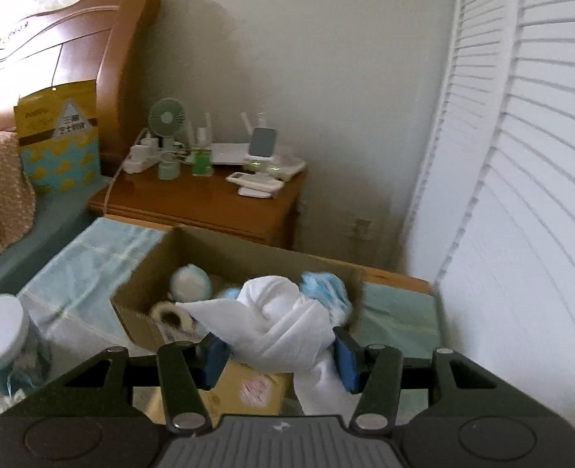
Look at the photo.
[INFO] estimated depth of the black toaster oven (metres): black toaster oven not visible
[INFO] lens-to-point <301, 345> distance (metres): 0.115
[INFO] point <375, 31> camera range (metres): 0.674
